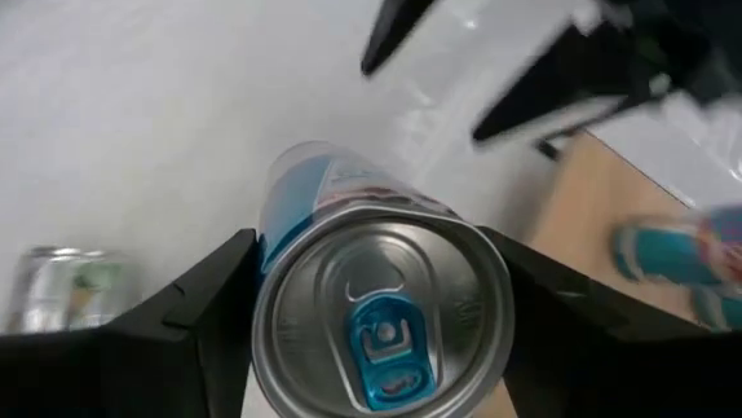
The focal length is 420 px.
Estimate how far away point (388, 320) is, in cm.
7.9
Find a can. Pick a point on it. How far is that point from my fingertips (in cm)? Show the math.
Where the fingertips would meet: at (367, 257), depth ≈ 10.9 cm
Can: at (384, 322), depth ≈ 7.9 cm
Ahead = object depth − fingertip depth = 7.9 − 10.9 = -3.0 cm
Right of the fingertips ≈ 0.0 cm
Down from the fingertips ≈ 0.7 cm
Straight-line distance = √(ahead² + right² + down²) = √((-3.0)² + 0.0² + 0.7²) = 3.1 cm
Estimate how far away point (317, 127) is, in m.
0.328
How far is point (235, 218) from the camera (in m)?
0.298
